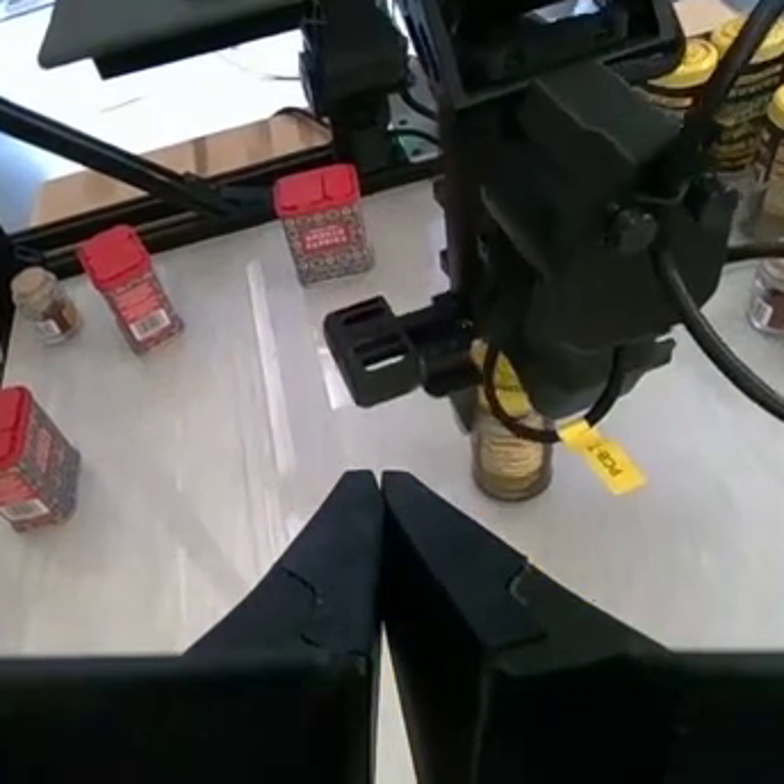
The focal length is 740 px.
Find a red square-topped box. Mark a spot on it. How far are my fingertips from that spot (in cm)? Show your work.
Where the fingertips would meet: pixel (387, 501), depth: about 10.9 cm
Red square-topped box: pixel (317, 194), depth: about 57.3 cm
Ahead = object depth - fingertip depth = 57.3 - 10.9 = 46.4 cm
Right of the fingertips: about -0.9 cm
Down from the fingertips: about -15.9 cm
Total distance = sqrt(ahead^2 + right^2 + down^2) = sqrt(46.4^2 + (-0.9)^2 + (-15.9)^2) = 49.1 cm
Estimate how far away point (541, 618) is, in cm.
6.3
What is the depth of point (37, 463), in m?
0.49
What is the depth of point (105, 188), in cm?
77.9
